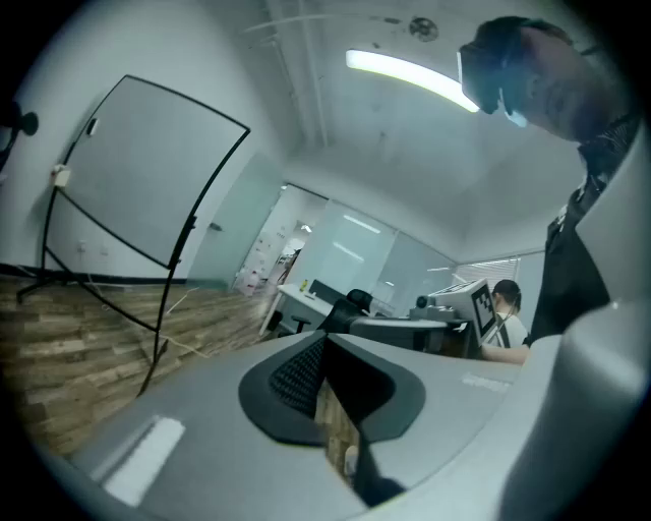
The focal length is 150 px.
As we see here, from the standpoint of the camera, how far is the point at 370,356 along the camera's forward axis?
72 millimetres

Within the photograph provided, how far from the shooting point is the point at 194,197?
1.276 metres

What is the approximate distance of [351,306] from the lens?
119.2 cm

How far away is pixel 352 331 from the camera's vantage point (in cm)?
13.9

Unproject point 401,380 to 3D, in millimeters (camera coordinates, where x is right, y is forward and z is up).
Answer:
(31, 50, -51)

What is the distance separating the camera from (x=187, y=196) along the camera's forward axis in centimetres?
119.9

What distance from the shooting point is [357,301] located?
120.0 centimetres

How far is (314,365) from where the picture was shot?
0.300 ft

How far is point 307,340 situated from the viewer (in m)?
0.095

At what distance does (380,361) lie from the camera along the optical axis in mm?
66
